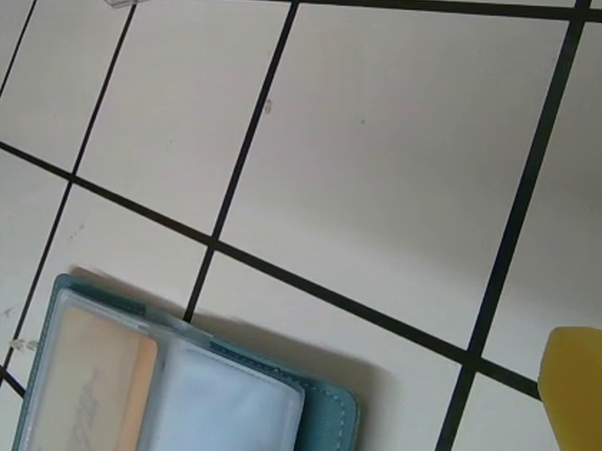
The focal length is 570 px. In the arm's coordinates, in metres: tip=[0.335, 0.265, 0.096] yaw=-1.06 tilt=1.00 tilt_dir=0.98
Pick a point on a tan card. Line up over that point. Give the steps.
Tan card: pixel (96, 405)
Going straight down, the gripper lands at: (439, 366)
Offset right in the picture ≈ -0.127 m
Offset up in the picture ≈ -0.010 m
Picture right, in the arm's axes = (cos(yaw), sin(yaw)) = (cos(-1.06), sin(-1.06)) = (0.489, -0.872)
Picture up, in the arm's axes = (-sin(yaw), cos(yaw)) = (0.872, 0.489)
Move = offset right * picture right + offset up * picture up = -0.127 * (0.489, -0.872) + (-0.010) * (0.872, 0.489) = (-0.071, 0.106) m
Goal = tip + move = (0.335, 0.265) + (-0.071, 0.106) = (0.264, 0.371) m
Length of the move = sqrt((-0.071)^2 + 0.106^2) = 0.128 m
Lined up to begin with (within 0.02 m)? 0.128 >= 0.02, so no
